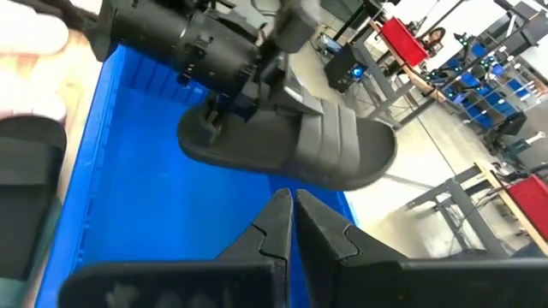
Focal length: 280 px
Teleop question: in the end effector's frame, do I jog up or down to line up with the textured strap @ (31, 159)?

Move down.

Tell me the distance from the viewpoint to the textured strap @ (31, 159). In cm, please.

36.4 centimetres, roughly.

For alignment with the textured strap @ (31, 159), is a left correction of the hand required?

yes

